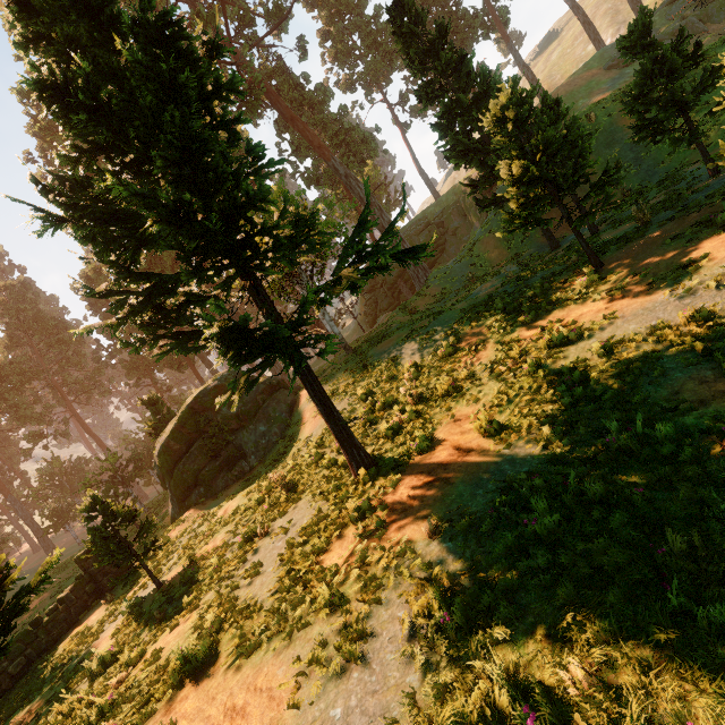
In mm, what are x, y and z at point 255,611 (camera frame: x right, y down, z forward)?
(-1890, 4389, 6398)

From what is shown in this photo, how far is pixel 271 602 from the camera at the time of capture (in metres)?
6.52

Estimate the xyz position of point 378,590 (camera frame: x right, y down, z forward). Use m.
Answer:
(0.25, 3.44, 5.46)

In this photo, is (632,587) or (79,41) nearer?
(632,587)

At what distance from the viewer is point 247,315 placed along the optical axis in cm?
548

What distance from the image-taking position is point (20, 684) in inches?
427

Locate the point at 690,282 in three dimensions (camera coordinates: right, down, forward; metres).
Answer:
(7.41, -1.80, 8.19)

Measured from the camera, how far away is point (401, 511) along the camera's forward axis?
282 inches

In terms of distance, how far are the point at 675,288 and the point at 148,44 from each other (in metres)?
11.5

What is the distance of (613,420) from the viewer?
6637 millimetres

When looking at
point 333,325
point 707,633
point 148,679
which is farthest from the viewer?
point 333,325

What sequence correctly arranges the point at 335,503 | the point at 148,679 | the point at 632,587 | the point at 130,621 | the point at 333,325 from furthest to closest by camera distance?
the point at 333,325 → the point at 130,621 → the point at 335,503 → the point at 148,679 → the point at 632,587

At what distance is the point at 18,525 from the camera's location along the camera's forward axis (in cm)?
4562

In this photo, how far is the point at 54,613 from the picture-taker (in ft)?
41.9

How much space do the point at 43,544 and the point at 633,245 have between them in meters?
50.2

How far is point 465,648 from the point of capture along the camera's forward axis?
3.96 meters

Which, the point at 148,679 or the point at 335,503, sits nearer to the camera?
the point at 148,679

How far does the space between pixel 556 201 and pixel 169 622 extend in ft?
51.5

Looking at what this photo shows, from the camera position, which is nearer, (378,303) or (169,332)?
(169,332)

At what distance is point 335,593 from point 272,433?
13.5 m

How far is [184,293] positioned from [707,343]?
11774mm

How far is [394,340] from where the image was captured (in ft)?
59.4

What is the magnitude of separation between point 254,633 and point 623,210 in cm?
2332
